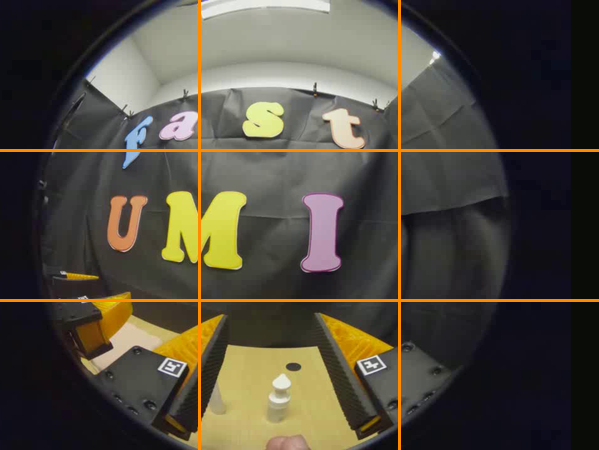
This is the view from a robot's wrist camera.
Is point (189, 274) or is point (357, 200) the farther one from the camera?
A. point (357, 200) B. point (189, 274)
A.
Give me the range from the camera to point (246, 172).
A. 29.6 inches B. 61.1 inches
A.
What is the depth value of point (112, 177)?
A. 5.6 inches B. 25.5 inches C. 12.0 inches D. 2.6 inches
B.
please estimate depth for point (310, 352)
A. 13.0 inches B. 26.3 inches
B.
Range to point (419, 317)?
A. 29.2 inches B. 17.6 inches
A.
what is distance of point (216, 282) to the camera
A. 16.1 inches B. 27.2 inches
B.
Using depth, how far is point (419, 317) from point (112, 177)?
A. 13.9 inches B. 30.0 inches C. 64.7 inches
C.
